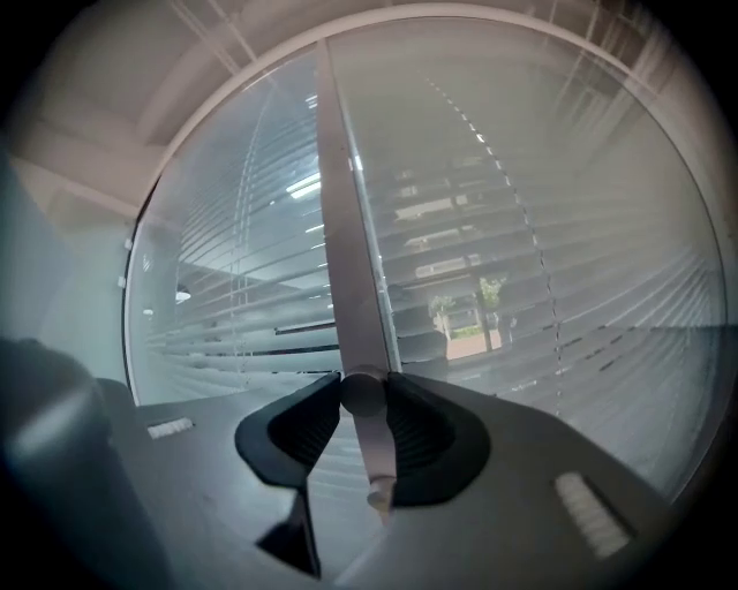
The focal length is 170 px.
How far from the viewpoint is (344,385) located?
0.10m

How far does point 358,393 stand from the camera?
0.09 metres

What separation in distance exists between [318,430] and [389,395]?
0.04 metres

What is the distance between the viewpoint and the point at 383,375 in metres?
0.10

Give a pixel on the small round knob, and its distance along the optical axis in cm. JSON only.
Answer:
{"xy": [361, 388], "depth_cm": 9.4}

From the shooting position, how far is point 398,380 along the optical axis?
85 millimetres

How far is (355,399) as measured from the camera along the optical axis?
0.311 feet

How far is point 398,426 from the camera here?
0.269ft

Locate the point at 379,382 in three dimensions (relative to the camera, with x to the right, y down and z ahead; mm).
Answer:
(8, 53, 91)

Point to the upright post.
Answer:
(345,209)

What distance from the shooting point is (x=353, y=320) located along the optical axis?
11.0 cm

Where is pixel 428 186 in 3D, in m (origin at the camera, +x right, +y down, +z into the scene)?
(0.060, -0.099, 0.148)

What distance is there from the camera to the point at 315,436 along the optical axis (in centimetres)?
6.9
